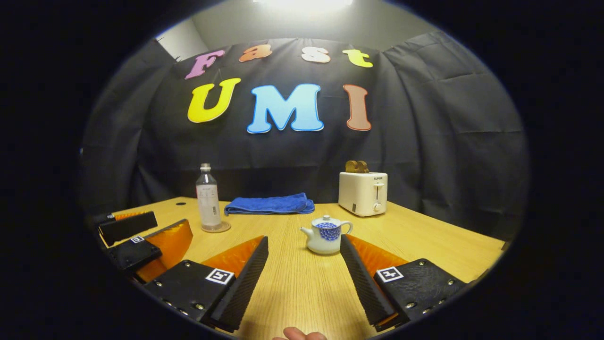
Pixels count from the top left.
Judging by eye, the spot at (283, 92) is sixty-four centimetres from the camera.
The white toaster located at (363, 194) is at a depth of forty-six centimetres.
The distance from the camera to the folded blue towel located at (270, 205) is fifty-five centimetres.
Between the spot at (324, 169) and the bottle located at (208, 198), the one lying at greater depth is the spot at (324, 169).
Looking through the camera, the spot at (293, 140) is about sixty-five centimetres away.
